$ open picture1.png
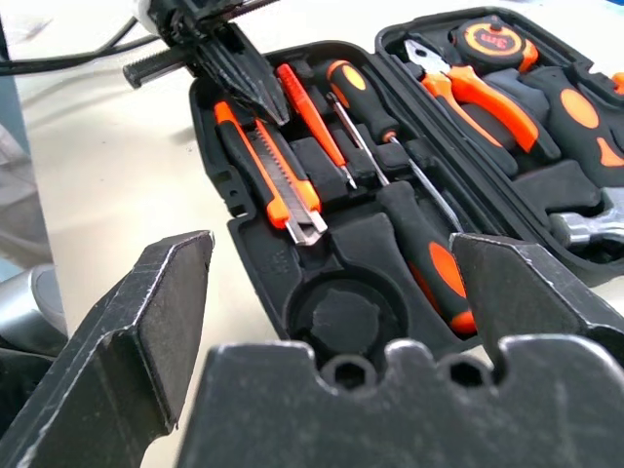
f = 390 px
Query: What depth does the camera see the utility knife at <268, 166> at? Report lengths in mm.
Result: I'd estimate 178 mm.
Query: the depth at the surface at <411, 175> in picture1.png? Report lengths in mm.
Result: Estimated at 187 mm.
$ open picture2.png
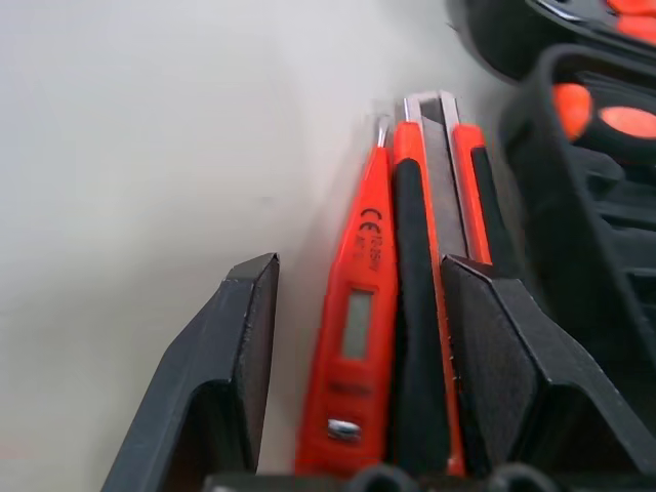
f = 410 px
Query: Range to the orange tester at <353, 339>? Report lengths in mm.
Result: The orange tester at <353, 339> sits about 89 mm away.
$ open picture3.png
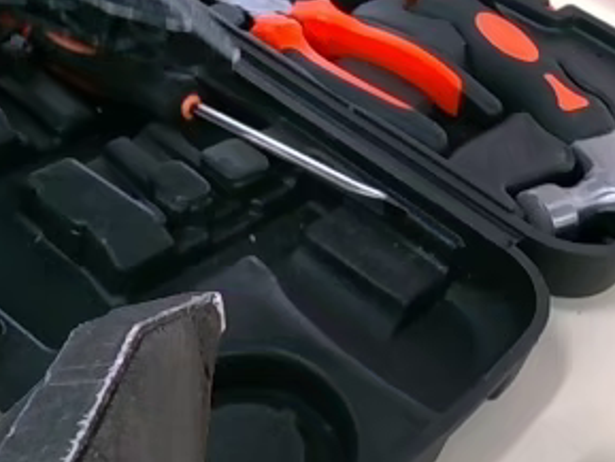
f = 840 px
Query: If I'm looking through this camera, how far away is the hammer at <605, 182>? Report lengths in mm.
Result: The camera is 226 mm from the hammer at <605, 182>.
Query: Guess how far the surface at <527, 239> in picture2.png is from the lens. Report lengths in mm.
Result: Close to 127 mm.
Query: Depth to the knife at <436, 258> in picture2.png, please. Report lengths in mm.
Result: 106 mm from the camera.
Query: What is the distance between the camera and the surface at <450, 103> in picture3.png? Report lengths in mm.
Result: Somewhere near 257 mm.
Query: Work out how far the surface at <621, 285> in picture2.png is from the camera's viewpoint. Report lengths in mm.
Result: Its depth is about 95 mm.
